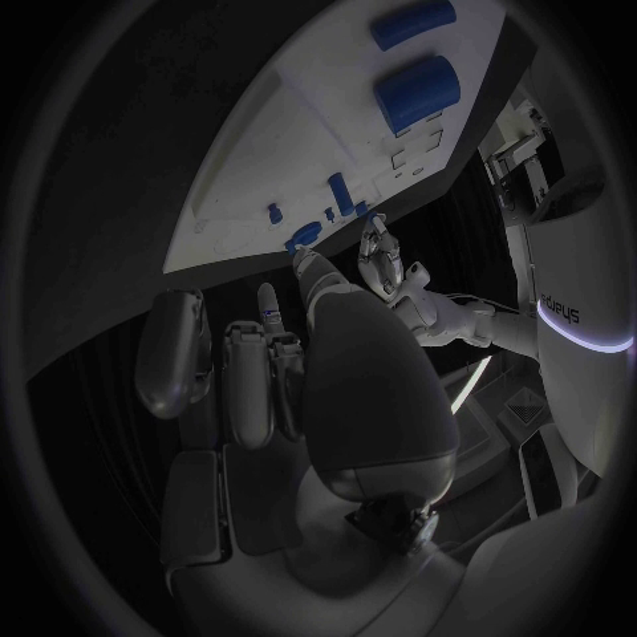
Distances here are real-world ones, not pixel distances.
Between pixel [380, 150] and pixel [275, 179], what's the distance? Tell me briefly. Answer: roughly 13.7cm
Farther one, pixel [235, 210] or pixel [380, 150]? Tell me briefly. Answer: Looks like pixel [380, 150].
Okay, pixel [230, 191] versus pixel [454, 226]: which one's closer to the camera? Tell me briefly. Answer: Pretty sure it's pixel [230, 191].
Estimate depth: pixel [275, 179]. Tell me briefly. Answer: 13.3cm.
Judging by depth only, is pixel [323, 211] nearer to the viewer than pixel [167, 260]? Answer yes or no. Answer: no
Distance between pixel [230, 191] and pixel [454, 226] please
Tell me briefly. Answer: Roughly 160.1cm in a straight line.
